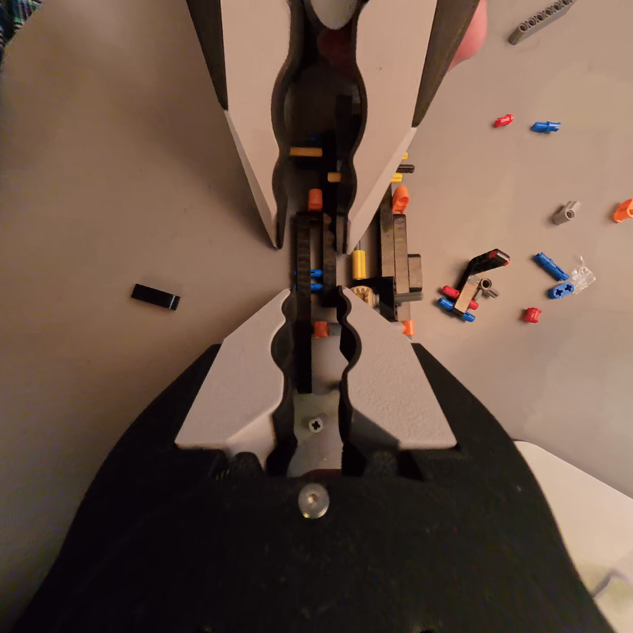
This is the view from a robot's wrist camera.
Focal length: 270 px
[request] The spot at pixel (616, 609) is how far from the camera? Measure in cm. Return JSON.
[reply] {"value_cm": 15.4}
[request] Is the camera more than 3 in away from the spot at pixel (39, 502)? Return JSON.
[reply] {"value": true}
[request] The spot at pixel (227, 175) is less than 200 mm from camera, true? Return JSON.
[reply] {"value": true}
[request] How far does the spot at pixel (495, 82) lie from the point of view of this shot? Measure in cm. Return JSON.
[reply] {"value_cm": 18.1}
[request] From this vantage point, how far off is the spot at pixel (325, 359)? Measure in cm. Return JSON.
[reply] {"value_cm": 15.5}
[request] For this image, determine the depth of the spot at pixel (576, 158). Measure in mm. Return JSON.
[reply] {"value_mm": 184}
